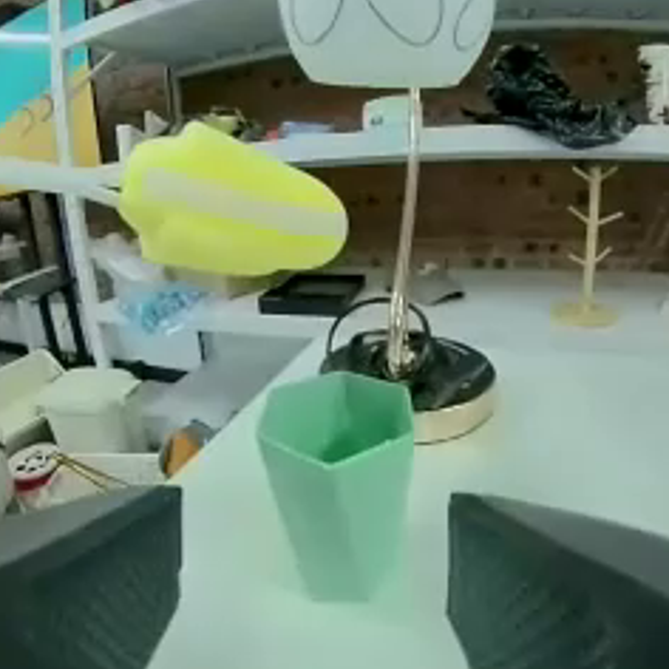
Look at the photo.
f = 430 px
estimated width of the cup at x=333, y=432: 5.2 centimetres
